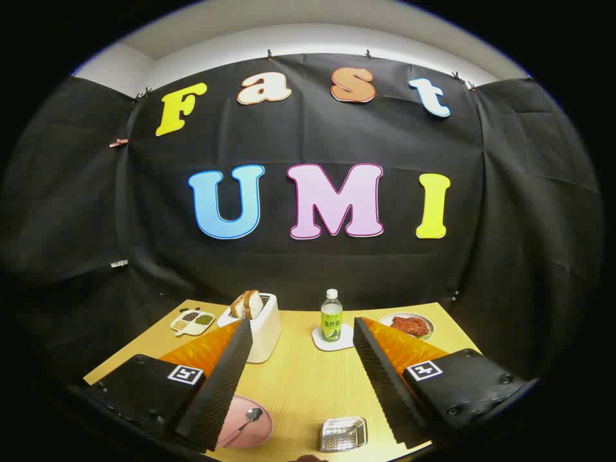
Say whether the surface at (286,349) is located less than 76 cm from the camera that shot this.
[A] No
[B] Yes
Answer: [B]
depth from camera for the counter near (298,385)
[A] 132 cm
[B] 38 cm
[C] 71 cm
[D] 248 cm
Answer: [B]
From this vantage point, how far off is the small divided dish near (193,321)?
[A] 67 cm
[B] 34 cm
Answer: [A]
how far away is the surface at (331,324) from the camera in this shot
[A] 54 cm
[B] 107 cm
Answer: [A]
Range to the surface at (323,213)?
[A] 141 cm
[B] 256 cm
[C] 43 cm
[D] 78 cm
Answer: [D]
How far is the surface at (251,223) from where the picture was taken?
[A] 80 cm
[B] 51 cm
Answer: [A]
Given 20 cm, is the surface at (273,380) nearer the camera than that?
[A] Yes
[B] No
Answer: [B]
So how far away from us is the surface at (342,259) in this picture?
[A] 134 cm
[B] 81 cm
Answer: [B]
